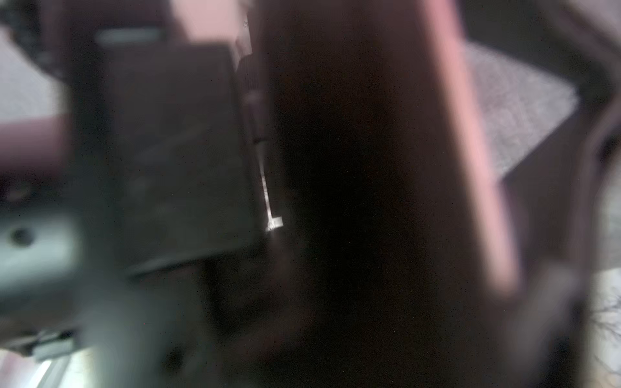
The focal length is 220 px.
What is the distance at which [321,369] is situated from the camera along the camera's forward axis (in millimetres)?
61

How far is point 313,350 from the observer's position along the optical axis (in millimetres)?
65

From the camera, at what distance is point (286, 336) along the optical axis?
62mm

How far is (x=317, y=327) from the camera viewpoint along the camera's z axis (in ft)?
0.22

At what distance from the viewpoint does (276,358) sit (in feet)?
0.19

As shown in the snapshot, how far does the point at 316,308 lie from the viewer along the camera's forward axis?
0.07m

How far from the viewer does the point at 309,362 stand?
64mm

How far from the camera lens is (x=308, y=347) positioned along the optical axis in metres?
0.07
